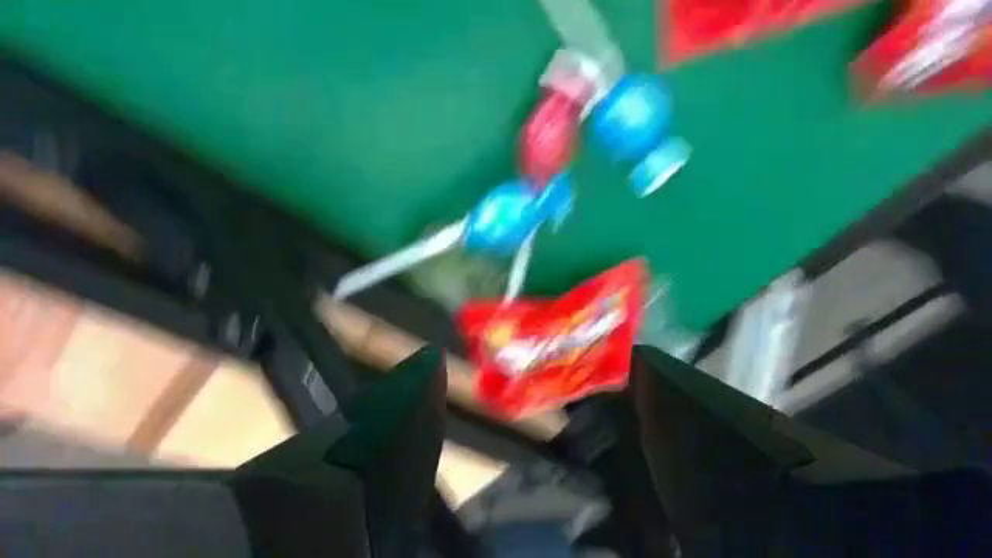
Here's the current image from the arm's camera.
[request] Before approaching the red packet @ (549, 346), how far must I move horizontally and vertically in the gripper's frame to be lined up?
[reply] The in-plane displacement from the gripper axis to the red packet @ (549, 346) amounts to 1.1 cm to the right and 4.3 cm down.
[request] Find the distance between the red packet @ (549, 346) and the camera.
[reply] From where the picture was taken, the red packet @ (549, 346) is about 21.4 cm away.
